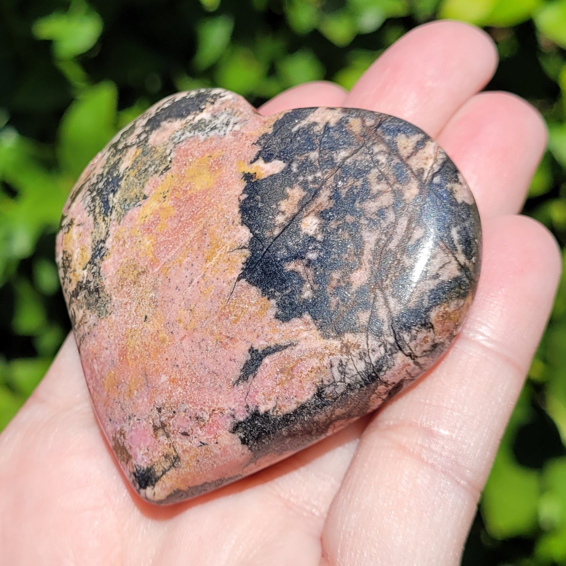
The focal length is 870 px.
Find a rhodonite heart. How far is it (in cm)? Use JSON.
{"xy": [257, 279], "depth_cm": 13.6}
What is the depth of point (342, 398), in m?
0.133
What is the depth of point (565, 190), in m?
0.163
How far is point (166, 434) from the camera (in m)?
0.137
